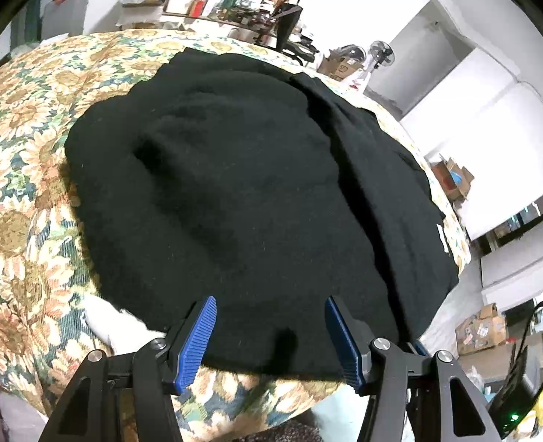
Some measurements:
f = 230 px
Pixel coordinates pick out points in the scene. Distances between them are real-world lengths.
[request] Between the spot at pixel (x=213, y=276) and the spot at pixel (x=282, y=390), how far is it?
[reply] They're about 9.0 cm apart.
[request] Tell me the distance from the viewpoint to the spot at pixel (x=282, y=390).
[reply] 11.9 cm.
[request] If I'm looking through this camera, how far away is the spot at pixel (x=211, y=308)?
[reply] Roughly 10.5 cm.
